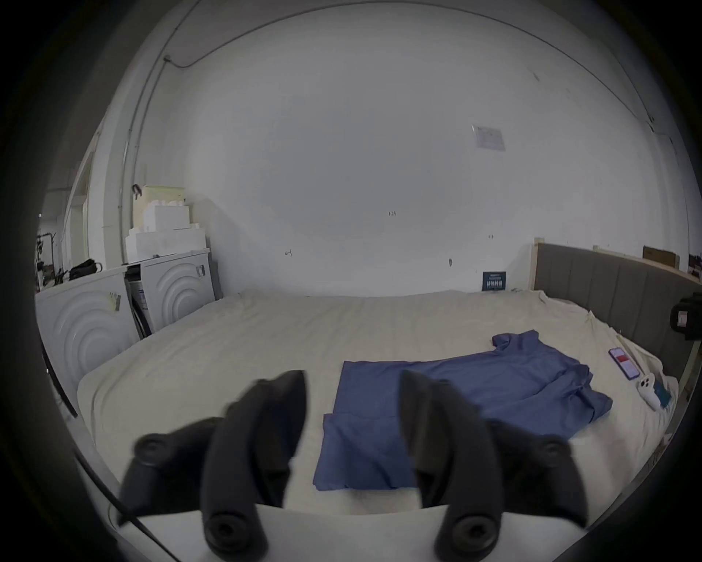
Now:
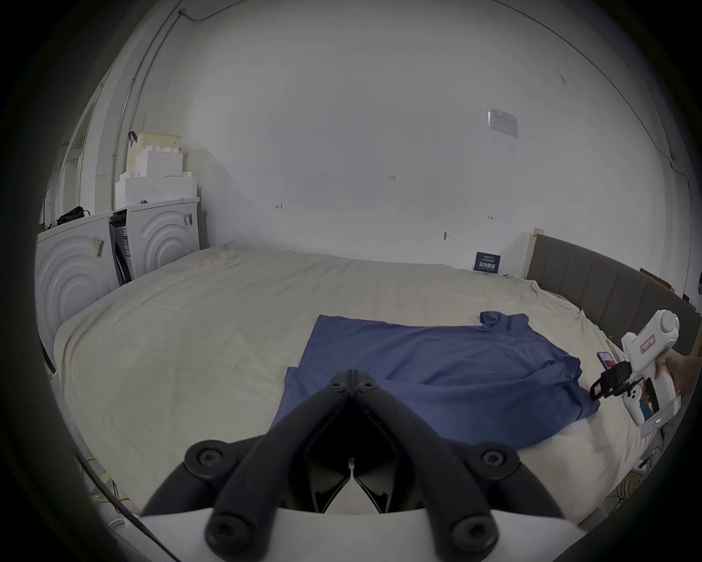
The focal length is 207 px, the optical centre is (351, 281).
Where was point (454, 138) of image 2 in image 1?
[446, 165]
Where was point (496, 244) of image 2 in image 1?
[500, 261]
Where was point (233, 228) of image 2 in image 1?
[245, 276]
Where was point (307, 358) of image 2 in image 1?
[339, 404]
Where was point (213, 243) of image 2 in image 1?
[227, 292]
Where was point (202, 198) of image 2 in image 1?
[212, 249]
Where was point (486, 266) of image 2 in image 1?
[493, 285]
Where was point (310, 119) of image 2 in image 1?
[308, 164]
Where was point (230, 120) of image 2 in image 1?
[231, 170]
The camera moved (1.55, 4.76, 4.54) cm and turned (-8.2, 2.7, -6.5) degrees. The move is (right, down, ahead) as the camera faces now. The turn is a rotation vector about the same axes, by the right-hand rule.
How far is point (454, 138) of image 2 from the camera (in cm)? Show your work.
In image 1: (446, 165)
Lens distortion: too large to triangulate
Depth by eye ≈ 87.1 cm
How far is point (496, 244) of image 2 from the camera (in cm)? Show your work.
In image 1: (500, 261)
Lens distortion: too large to triangulate
Depth by eye ≈ 103.7 cm
